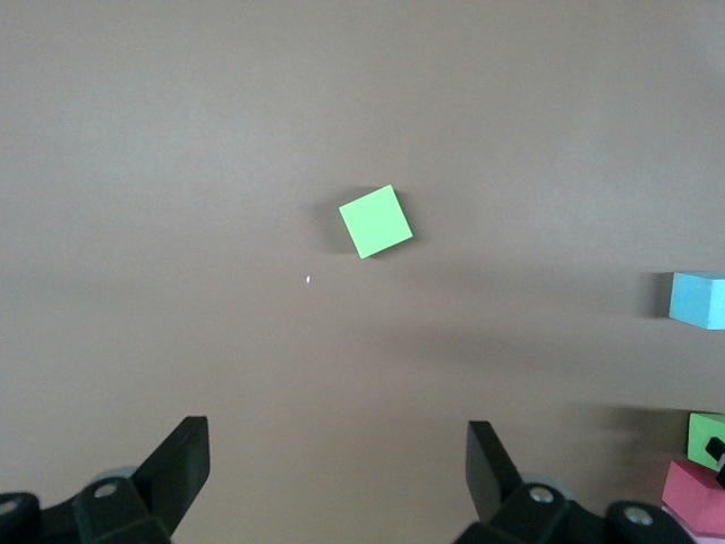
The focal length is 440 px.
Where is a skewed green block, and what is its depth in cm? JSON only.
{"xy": [374, 218], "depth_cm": 47.3}
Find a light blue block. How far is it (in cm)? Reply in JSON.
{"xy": [698, 291], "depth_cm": 51.7}
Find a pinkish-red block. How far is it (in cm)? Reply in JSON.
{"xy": [693, 495], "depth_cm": 55.5}
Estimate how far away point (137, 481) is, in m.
0.115
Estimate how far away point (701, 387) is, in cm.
58.1
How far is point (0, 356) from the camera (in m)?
0.542
